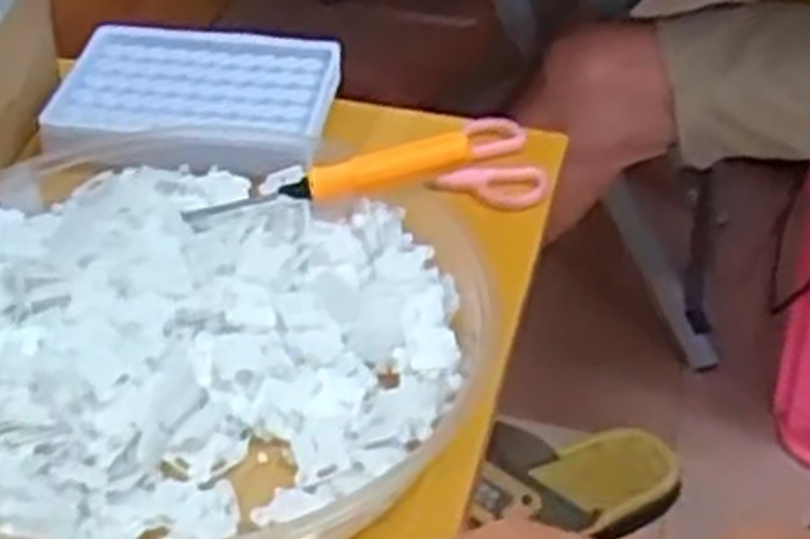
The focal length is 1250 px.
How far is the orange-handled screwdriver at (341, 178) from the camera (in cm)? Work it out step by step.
Opposite edges: (185, 219), (497, 140)
Real span across the view ≈ 13.6 cm
Span in the image = √((497 − 185)² + (219 − 140)²) = 322 px
Distance = focal length × real span ÷ span in the image = 1250 × 13.6 ÷ 322 = 52.8 cm
